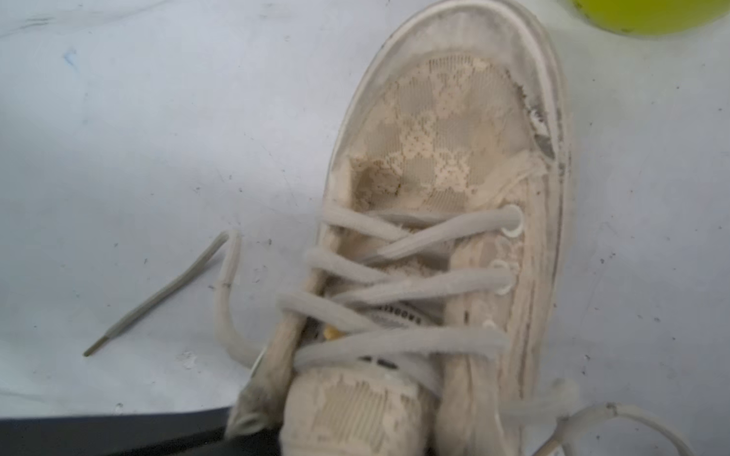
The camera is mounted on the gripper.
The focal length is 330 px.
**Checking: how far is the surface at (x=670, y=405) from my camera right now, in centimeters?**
12.8 centimeters

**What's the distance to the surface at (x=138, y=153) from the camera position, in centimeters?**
21.8 centimeters

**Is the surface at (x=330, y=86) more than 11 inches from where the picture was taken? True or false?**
false

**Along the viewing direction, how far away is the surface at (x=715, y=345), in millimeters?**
129 millimeters

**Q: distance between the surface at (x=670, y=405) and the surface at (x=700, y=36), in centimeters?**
16.6 centimeters

